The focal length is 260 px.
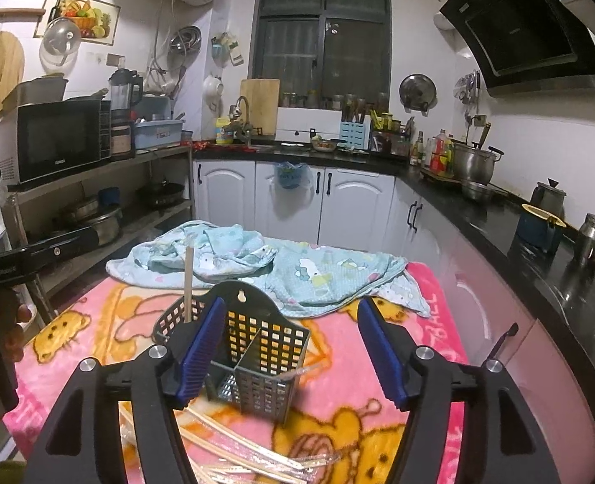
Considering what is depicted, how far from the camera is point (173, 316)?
0.292 metres

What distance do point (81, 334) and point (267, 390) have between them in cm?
38.7

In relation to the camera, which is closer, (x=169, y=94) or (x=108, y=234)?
(x=108, y=234)

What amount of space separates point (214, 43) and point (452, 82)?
185.0 cm

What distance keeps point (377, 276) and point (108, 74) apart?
166.5 centimetres

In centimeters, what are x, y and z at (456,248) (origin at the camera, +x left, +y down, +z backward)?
(-44.3, 1.9, -61.7)

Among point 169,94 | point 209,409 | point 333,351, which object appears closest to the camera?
point 209,409

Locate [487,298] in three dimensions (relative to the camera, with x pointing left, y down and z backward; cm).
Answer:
(-40.9, 12.2, -43.2)

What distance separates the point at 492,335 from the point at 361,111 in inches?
70.28

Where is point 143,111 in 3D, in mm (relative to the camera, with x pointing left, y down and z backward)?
(867, -737, -1125)

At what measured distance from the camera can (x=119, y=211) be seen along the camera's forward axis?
3.076 ft

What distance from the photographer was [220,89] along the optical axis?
5.373ft

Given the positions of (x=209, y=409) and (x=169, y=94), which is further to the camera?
(x=169, y=94)

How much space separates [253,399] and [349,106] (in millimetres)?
1961

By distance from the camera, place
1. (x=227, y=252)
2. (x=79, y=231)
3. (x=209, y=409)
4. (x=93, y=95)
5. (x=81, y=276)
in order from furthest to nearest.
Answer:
1. (x=81, y=276)
2. (x=93, y=95)
3. (x=227, y=252)
4. (x=209, y=409)
5. (x=79, y=231)

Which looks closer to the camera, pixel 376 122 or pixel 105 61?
pixel 105 61

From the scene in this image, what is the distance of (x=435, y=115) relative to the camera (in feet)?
5.203

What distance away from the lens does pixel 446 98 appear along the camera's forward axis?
1501 mm

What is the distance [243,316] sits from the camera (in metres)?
0.305

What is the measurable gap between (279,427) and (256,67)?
229.0 centimetres

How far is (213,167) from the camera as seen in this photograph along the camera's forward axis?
149.5cm

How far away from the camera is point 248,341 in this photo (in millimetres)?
313

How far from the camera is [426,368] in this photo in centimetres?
7.1
